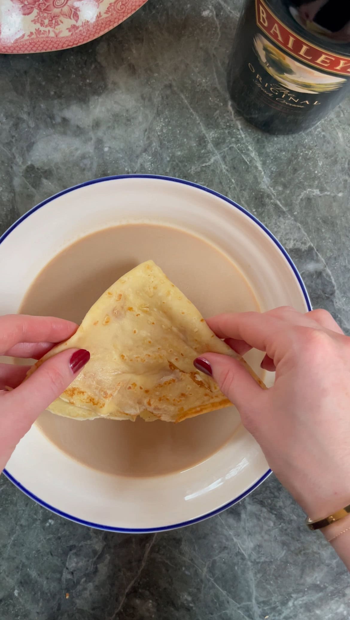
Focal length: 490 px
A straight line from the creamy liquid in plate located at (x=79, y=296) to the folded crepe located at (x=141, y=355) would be 6.4 centimetres long.
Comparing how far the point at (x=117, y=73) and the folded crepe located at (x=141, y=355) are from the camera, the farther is the point at (x=117, y=73).
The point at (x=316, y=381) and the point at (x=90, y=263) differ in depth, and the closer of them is the point at (x=316, y=381).
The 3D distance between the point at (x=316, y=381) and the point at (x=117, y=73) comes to 27.9 centimetres.
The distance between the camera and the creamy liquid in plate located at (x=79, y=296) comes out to 34.5 centimetres.
